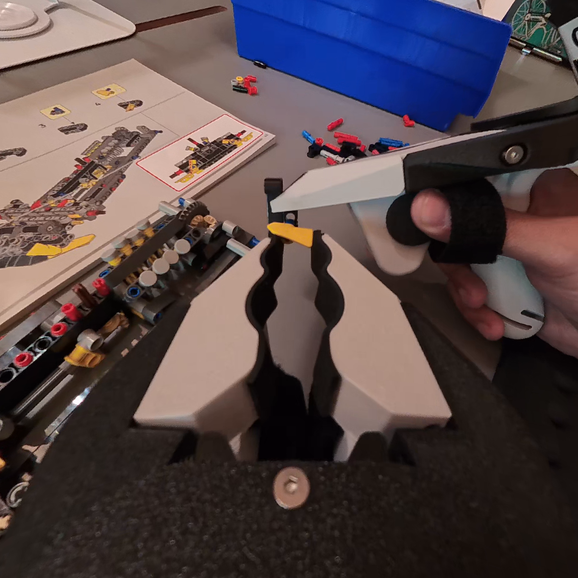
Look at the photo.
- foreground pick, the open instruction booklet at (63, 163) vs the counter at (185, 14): open instruction booklet
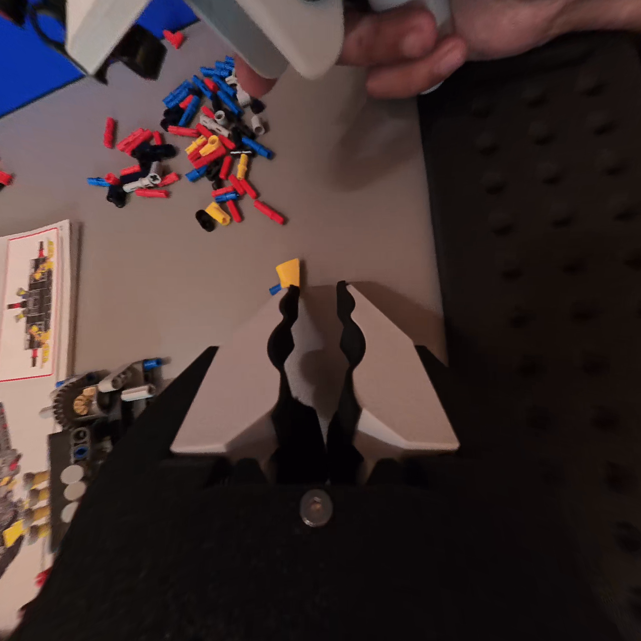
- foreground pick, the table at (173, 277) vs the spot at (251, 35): spot at (251, 35)
